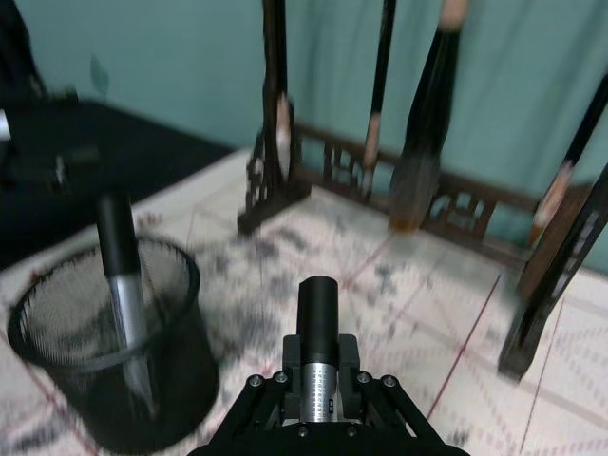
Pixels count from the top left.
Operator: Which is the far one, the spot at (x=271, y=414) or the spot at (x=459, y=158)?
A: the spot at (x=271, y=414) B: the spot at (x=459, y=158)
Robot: B
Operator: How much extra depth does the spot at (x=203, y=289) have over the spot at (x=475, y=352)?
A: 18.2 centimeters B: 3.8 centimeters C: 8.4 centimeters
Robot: B
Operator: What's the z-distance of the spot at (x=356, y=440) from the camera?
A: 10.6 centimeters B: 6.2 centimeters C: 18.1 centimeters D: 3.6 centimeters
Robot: A
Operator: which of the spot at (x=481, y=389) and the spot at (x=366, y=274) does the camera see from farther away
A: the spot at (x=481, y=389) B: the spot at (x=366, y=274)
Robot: B
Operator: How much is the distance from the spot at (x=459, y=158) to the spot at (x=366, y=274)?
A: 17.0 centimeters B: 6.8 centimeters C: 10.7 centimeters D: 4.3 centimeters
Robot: A
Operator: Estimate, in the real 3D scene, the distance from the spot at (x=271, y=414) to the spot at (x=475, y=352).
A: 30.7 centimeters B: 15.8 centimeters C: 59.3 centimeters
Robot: B
